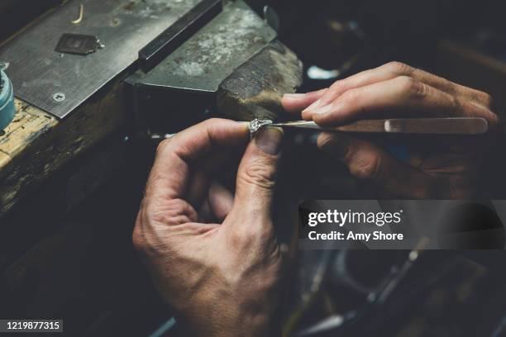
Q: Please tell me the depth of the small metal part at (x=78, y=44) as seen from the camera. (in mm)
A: 510
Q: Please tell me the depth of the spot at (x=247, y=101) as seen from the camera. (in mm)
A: 496
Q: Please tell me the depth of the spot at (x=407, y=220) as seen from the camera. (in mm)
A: 588
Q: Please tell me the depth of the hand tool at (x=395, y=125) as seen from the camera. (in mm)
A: 486
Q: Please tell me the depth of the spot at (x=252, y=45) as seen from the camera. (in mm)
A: 531
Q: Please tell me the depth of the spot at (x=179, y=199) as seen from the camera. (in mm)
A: 517
